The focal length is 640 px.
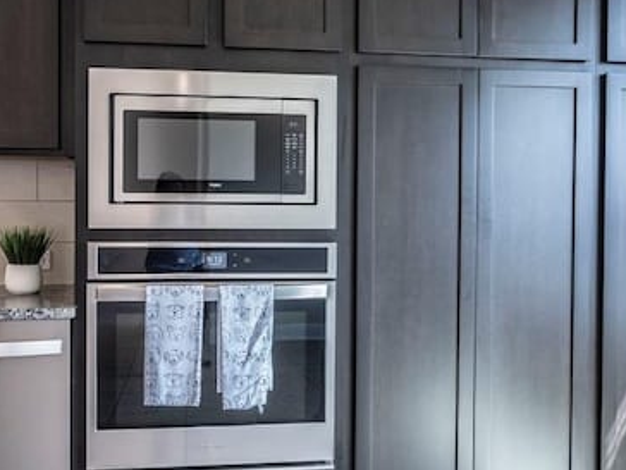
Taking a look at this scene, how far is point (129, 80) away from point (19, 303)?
32.9 inches

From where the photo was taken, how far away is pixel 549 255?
2340 mm

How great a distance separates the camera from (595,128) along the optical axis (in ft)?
7.70

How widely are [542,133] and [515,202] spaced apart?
0.27 m

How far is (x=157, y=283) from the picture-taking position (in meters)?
2.11

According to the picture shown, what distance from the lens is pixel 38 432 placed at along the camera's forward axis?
2.08 meters

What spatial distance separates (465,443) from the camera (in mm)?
2312

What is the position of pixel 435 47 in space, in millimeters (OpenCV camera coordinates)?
(432, -661, 2229)

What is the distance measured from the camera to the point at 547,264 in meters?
2.34

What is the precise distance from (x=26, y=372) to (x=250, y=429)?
76 centimetres

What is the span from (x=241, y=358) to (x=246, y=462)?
36 cm

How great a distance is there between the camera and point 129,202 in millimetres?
2094

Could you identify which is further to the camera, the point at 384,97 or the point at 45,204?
the point at 45,204

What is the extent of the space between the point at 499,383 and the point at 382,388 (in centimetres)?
43

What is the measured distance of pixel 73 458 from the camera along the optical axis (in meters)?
2.12

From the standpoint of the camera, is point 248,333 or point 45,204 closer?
point 248,333

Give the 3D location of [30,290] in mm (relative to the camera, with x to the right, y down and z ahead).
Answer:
(-1046, 202, 2343)

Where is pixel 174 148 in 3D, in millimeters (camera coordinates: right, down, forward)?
(-465, -289, 2117)

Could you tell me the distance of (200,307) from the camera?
2133mm

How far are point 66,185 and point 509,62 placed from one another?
1.81 m
